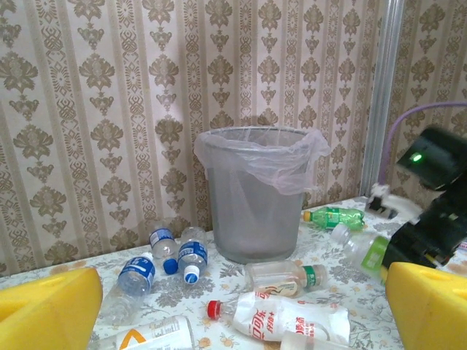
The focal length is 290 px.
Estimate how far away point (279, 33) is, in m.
0.748
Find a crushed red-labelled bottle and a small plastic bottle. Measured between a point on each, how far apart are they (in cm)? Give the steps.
Crushed red-labelled bottle: pixel (263, 316), depth ≈ 46.0 cm
Small plastic bottle: pixel (284, 278), depth ≈ 54.5 cm
Offset across the image ≈ 5.8 cm
Depth offset = 54.5 − 46.0 = 8.5 cm
Straight-line distance = √(offset across the image² + depth offset²) = √(5.8² + 8.5²) = 10.3 cm
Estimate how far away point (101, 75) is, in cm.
60.1
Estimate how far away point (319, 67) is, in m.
0.833
